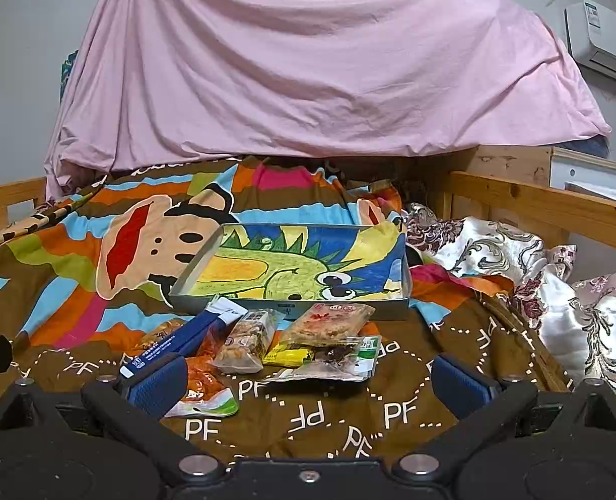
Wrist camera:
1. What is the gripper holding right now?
The gripper is not holding anything.
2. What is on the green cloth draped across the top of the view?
The cloth draped across the top is pink, not green, and it looks plain.
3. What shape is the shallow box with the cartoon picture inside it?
Rectangular
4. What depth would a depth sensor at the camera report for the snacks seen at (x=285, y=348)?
~409 mm
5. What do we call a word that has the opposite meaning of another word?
It is called an antonym.
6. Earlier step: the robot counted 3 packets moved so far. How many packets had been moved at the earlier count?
3 packets
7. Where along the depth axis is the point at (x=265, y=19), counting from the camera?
~887 mm
